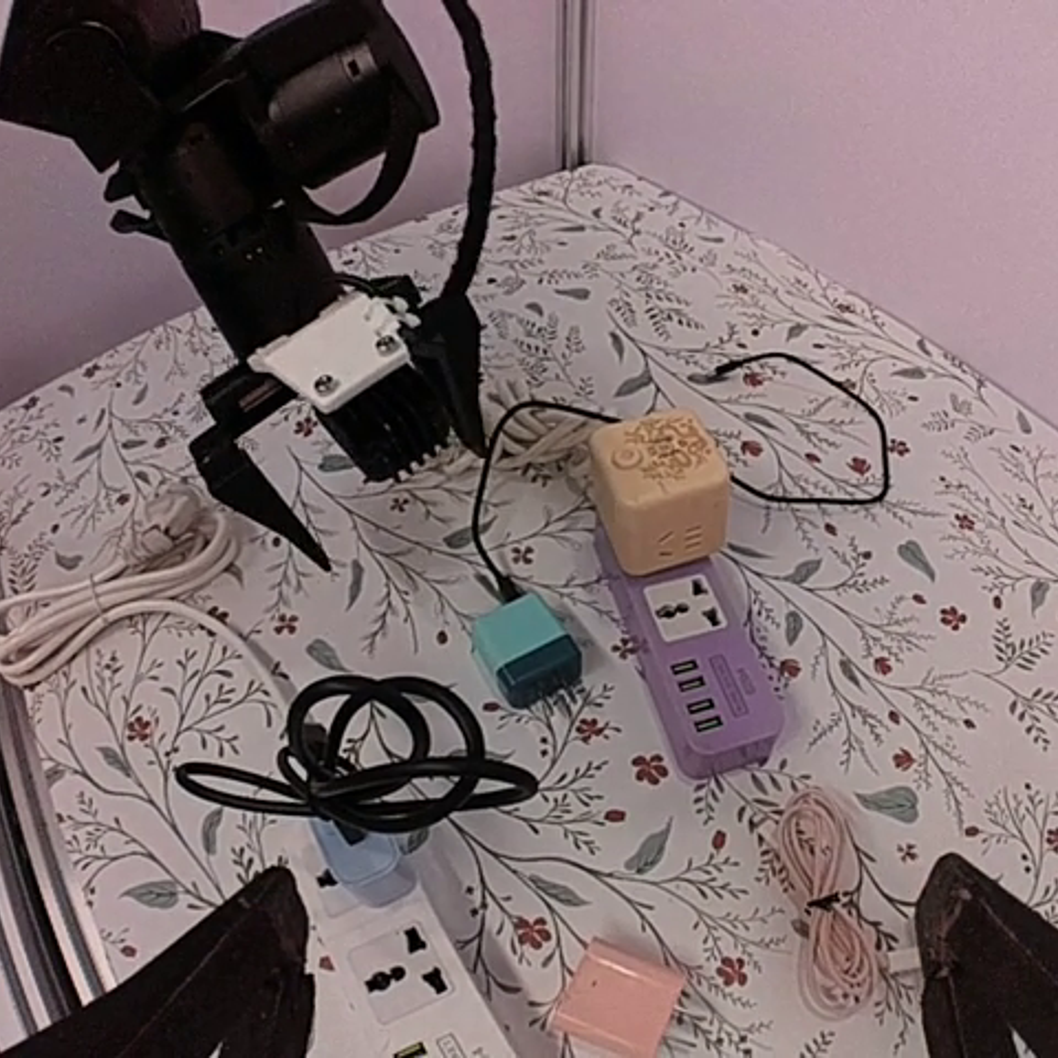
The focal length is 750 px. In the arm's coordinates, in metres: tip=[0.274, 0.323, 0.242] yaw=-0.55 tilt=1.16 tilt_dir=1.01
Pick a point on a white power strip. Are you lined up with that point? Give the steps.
White power strip: pixel (402, 979)
Where the gripper would land if it went straight down: (598, 1016)
Gap right in the picture ≈ -0.076 m
Gap up in the picture ≈ 0.012 m
Picture right, in the arm's axes = (cos(yaw), sin(yaw)) = (cos(-0.55), sin(-0.55)) = (0.853, -0.523)
Picture up, in the arm's axes = (-sin(yaw), cos(yaw)) = (0.523, 0.853)
Move = gap right × picture right + gap up × picture up = -0.076 × (0.853, -0.523) + 0.012 × (0.523, 0.853) = (-0.059, 0.050) m
Goal = tip + move = (0.274, 0.323) + (-0.059, 0.050) = (0.215, 0.373) m
Length of the move = √((-0.059)² + 0.050²) = 0.077 m
Lined up (within 0.02 m)? 0.077 ≥ 0.02, so no
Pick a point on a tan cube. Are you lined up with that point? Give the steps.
Tan cube: pixel (660, 468)
Where the gripper would land if it went straight down: (598, 1016)
Gap right in the picture ≈ 0.031 m
Gap up in the picture ≈ 0.227 m
Picture right, in the arm's axes = (cos(yaw), sin(yaw)) = (cos(-0.55), sin(-0.55)) = (0.853, -0.523)
Picture up, in the arm's axes = (-sin(yaw), cos(yaw)) = (0.523, 0.853)
Move = gap right × picture right + gap up × picture up = 0.031 × (0.853, -0.523) + 0.227 × (0.523, 0.853) = (0.145, 0.177) m
Goal = tip + move = (0.274, 0.323) + (0.145, 0.177) = (0.419, 0.500) m
Length of the move = √(0.145² + 0.177²) = 0.229 m
Lined up (within 0.02 m)? 0.229 ≥ 0.02, so no
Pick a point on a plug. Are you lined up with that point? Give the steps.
Plug: pixel (523, 649)
Where the gripper would land if it went straight down: (598, 1016)
Gap right in the picture ≈ -0.034 m
Gap up in the picture ≈ 0.169 m
Picture right, in the arm's axes = (cos(yaw), sin(yaw)) = (cos(-0.55), sin(-0.55)) = (0.853, -0.523)
Picture up, in the arm's axes = (-sin(yaw), cos(yaw)) = (0.523, 0.853)
Move = gap right × picture right + gap up × picture up = -0.034 × (0.853, -0.523) + 0.169 × (0.523, 0.853) = (0.059, 0.162) m
Goal = tip + move = (0.274, 0.323) + (0.059, 0.162) = (0.333, 0.485) m
Length of the move = √(0.059² + 0.162²) = 0.172 m
Lined up (within 0.02 m)? 0.172 ≥ 0.02, so no
